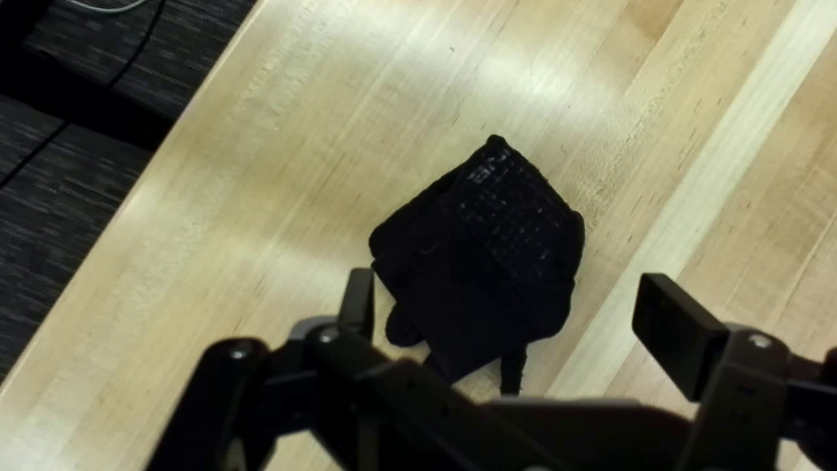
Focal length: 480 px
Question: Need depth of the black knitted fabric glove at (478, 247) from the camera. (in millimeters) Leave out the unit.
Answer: 240

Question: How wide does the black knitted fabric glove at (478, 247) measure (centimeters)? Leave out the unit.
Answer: 10.3

